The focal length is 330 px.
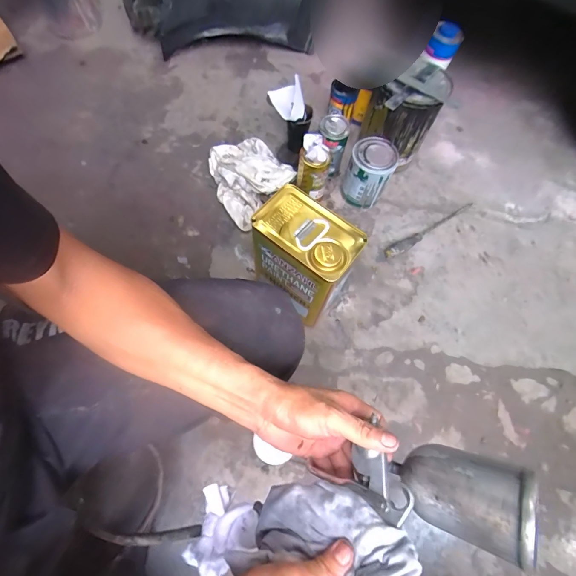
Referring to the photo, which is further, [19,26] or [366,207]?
[19,26]

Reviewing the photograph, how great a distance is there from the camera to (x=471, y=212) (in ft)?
2.721

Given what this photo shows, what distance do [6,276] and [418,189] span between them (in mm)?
866

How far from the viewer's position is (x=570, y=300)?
0.753m

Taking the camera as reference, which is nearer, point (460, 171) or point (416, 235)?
point (416, 235)

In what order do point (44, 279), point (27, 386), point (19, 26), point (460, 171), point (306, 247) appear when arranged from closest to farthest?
point (44, 279) < point (27, 386) < point (306, 247) < point (460, 171) < point (19, 26)

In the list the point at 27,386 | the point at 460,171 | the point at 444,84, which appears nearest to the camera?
the point at 27,386

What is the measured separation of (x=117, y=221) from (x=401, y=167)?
0.728 metres

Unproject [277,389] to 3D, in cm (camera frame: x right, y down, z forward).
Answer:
(-1.1, 10.1, 32.6)

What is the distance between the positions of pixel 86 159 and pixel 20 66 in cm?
51.6

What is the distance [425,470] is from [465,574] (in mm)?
425

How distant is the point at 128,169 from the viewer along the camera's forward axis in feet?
2.886

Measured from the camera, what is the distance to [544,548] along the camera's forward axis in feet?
1.886

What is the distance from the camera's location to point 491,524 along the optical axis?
0.894 feet

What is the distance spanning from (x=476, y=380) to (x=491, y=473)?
17.68 inches

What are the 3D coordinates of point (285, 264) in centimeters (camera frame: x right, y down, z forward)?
(-0.4, -3.8, 52.9)

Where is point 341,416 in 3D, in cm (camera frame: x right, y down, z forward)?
(5.1, 12.3, 31.2)

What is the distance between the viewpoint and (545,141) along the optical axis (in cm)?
91.8

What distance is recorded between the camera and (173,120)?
0.925 meters

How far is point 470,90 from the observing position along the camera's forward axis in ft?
3.487

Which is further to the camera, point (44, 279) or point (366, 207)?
point (366, 207)

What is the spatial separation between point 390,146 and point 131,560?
898mm

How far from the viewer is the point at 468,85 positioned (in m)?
1.039
